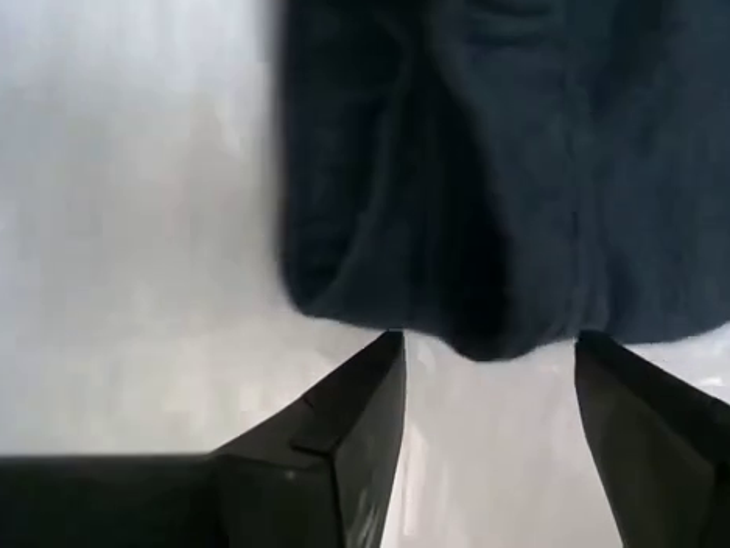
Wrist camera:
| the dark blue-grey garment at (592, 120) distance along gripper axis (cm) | 8 |
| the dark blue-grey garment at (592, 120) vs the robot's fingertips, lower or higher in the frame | higher |
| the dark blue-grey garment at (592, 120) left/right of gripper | right |
